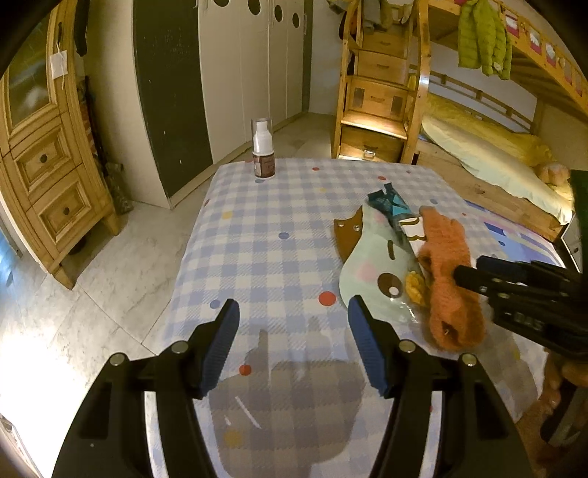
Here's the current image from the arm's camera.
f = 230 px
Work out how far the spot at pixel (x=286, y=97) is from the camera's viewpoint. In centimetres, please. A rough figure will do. 174 cm
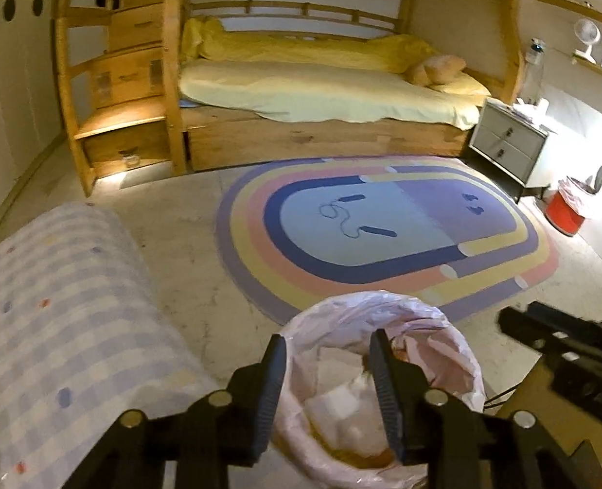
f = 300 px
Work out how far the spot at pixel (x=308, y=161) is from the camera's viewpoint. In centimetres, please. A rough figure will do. 131 cm
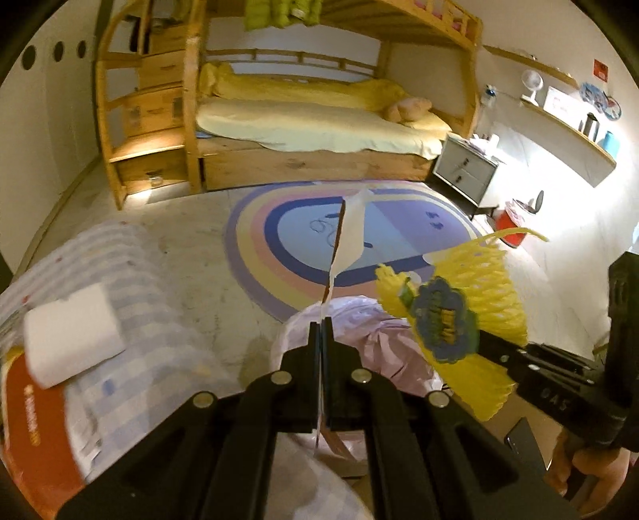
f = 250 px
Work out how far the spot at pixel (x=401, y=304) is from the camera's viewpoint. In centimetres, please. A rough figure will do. 20 cm
